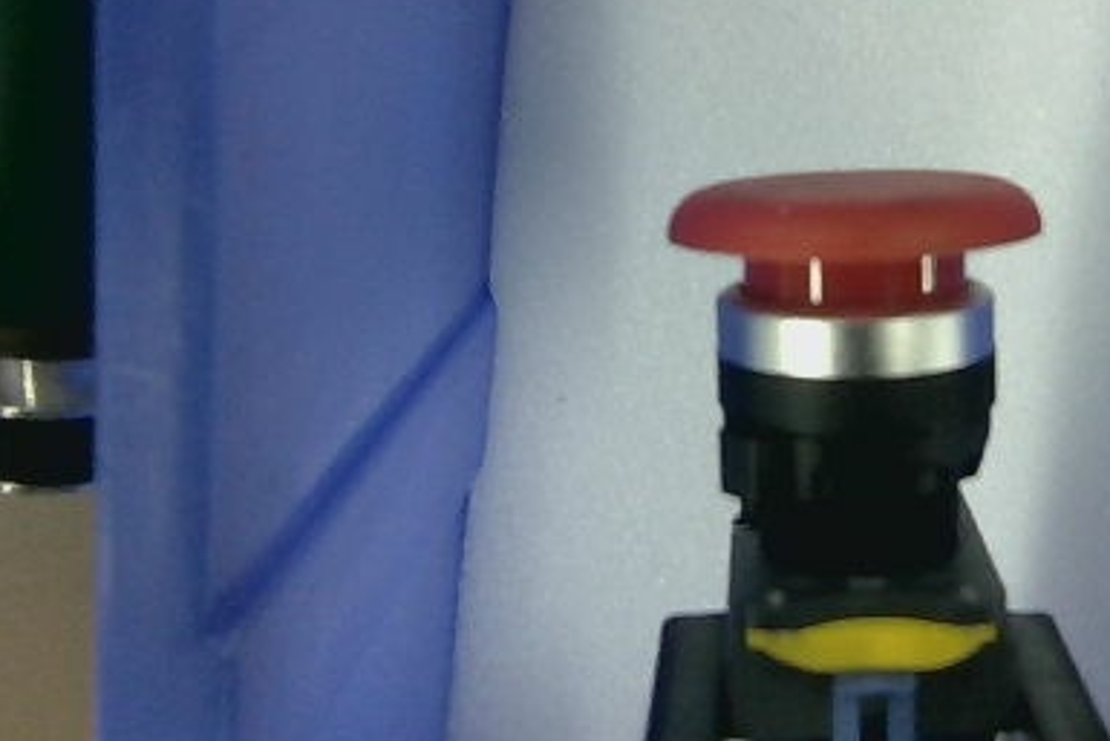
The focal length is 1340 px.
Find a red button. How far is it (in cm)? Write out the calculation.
Location: (831, 240)
Endpoints: (678, 242), (1001, 242)
Apparent size = 1001 − 678 = 323 px
True size ≈ 3.4 cm
Distance from the camera = focal length × true size ÷ apparent size = 1340 × 3.4 ÷ 323 = 14.1 cm
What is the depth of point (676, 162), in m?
0.24
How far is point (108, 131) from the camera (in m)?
0.12
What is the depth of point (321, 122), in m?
0.15
